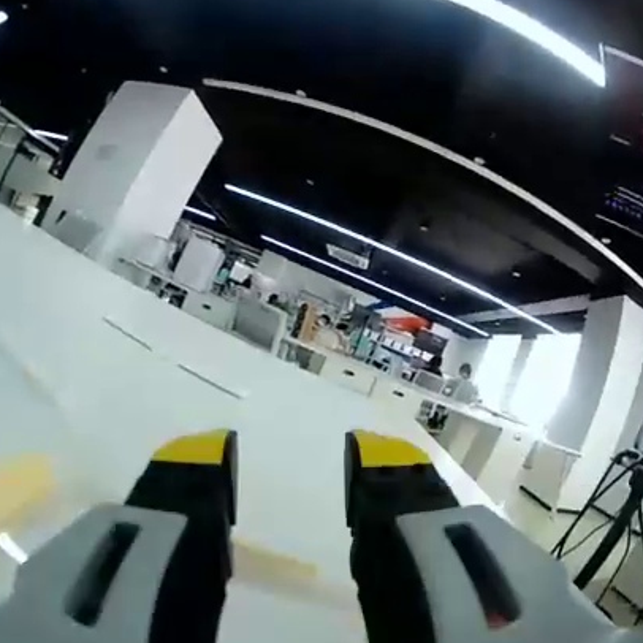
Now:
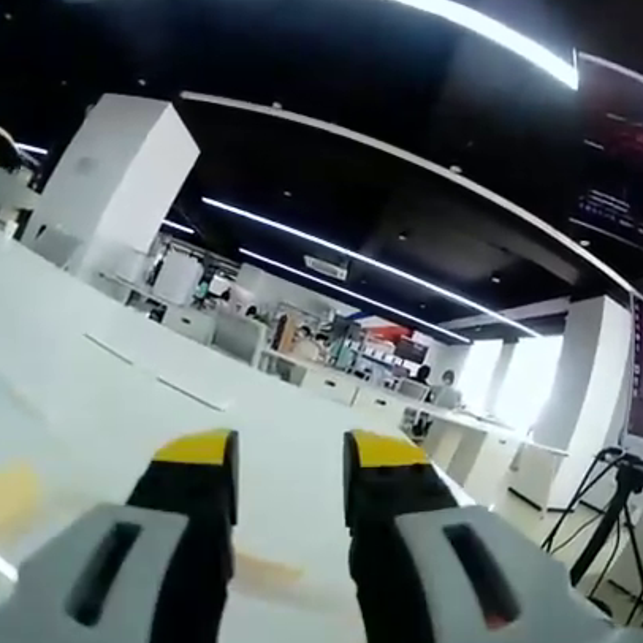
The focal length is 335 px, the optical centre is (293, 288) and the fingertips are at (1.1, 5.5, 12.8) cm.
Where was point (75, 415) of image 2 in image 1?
[91, 403]
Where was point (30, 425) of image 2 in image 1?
[46, 413]
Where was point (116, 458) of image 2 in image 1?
[129, 449]
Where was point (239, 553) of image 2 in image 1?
[247, 549]
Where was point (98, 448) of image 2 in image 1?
[113, 438]
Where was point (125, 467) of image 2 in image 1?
[132, 463]
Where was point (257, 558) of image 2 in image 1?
[269, 551]
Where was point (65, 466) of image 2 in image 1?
[78, 456]
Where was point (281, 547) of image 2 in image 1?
[289, 543]
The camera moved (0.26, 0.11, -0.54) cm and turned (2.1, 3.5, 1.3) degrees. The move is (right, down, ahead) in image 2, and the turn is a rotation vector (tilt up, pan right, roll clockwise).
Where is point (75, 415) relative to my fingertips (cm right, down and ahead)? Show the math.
Same point in image 1: (91, 403)
Lens distortion: too large to triangulate
Depth ≈ 24.5 cm
Right of the camera ≈ -20.2 cm
Down from the camera ≈ 11.8 cm
From the fingertips = (right, down, depth) − fingertips = (-20.2, 11.8, 24.5) − (1.1, 5.5, 12.8) = (-21.3, 6.3, 11.7) cm
Would the fingertips close on that exact spot? no
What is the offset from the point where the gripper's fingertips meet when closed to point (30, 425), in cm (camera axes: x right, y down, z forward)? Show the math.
Same point in image 1: (46, 413)
Lens distortion: too large to triangulate
Depth ≈ 18.5 cm
Right of the camera ≈ -20.6 cm
Down from the camera ≈ 10.8 cm
From the fingertips = (right, down, depth) − fingertips = (-20.6, 10.8, 18.5) − (1.1, 5.5, 12.8) = (-21.7, 5.3, 5.7) cm
Would the fingertips close on that exact spot? no
